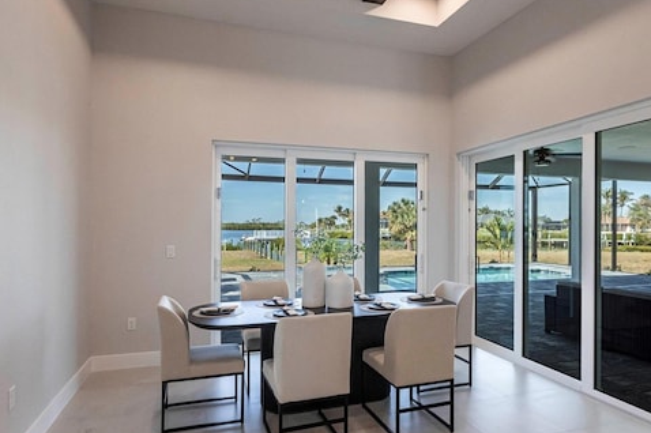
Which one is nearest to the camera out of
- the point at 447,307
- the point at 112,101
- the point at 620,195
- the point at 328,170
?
the point at 447,307

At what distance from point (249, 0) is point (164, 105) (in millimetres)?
1297

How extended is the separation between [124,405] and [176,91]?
2.91 m

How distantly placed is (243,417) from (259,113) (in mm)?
2956

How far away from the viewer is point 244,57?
170 inches

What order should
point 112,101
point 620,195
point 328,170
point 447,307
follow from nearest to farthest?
point 447,307
point 620,195
point 112,101
point 328,170

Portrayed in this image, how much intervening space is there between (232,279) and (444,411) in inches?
97.6

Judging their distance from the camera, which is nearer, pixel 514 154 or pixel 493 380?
pixel 493 380

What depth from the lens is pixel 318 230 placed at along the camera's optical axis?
4540mm

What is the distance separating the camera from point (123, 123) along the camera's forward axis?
3947 mm

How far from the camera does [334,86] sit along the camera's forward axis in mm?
4599

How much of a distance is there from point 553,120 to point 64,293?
14.2 feet

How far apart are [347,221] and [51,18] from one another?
3196 millimetres

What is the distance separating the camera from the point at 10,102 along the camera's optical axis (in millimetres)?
2281

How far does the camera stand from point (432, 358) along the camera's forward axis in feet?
8.52

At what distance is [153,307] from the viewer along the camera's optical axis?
156 inches

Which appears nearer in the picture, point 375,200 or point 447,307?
point 447,307

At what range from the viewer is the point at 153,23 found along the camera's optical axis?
4.07 metres

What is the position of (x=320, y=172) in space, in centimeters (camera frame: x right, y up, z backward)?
(-5, 50, -464)

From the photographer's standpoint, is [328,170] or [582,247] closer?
[582,247]

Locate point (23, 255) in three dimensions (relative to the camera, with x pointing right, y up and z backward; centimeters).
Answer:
(-182, -24, -241)

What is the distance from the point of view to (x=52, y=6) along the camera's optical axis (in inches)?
114

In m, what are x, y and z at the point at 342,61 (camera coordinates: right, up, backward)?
(0.19, 1.73, -4.63)
